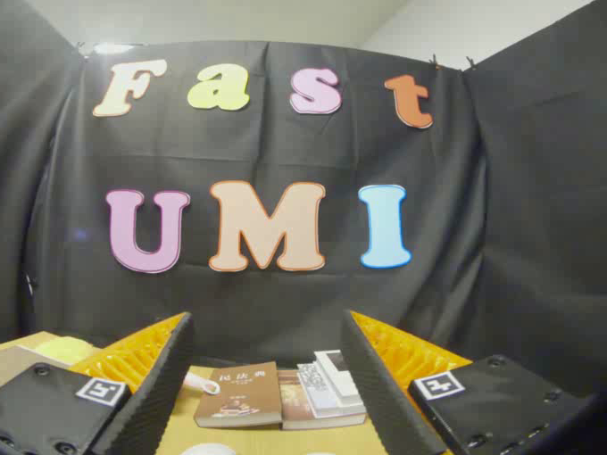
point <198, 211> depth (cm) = 92.7
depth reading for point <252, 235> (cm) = 93.9
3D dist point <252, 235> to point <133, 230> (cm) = 41.9
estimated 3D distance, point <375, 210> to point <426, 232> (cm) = 20.9
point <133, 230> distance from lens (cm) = 88.9
